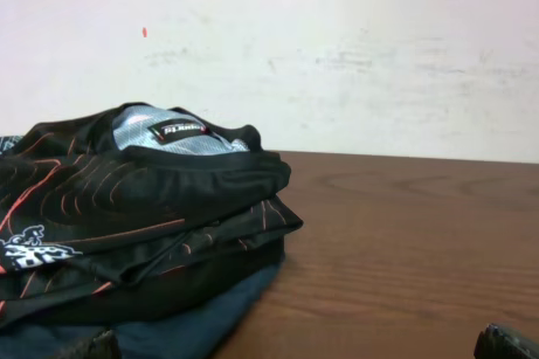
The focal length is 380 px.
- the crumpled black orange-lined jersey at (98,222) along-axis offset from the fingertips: 13.2 centimetres
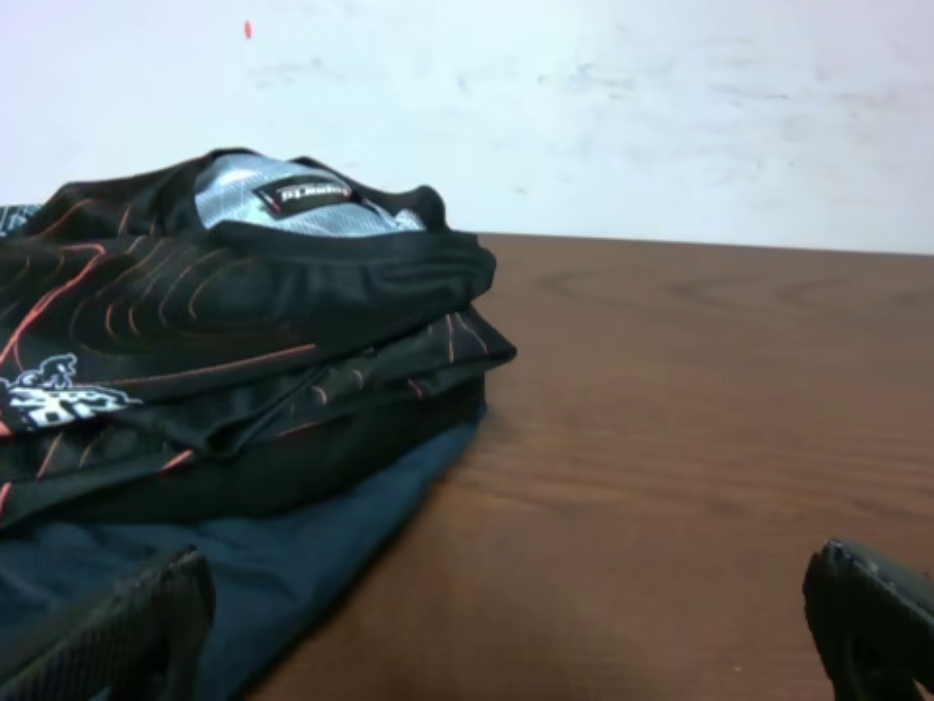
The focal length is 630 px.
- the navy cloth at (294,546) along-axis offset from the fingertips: 11.1 centimetres
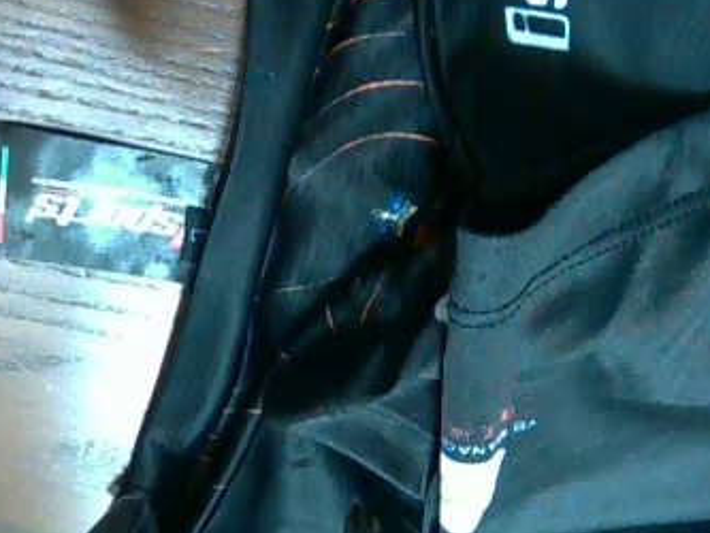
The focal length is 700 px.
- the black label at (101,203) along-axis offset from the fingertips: 7.0 centimetres
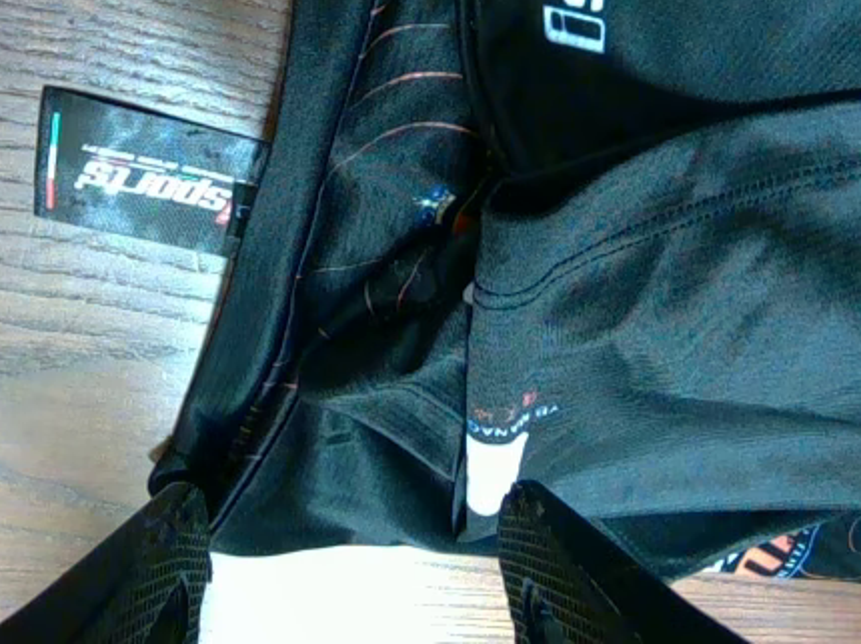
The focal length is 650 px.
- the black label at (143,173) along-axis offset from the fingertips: 6.8 centimetres
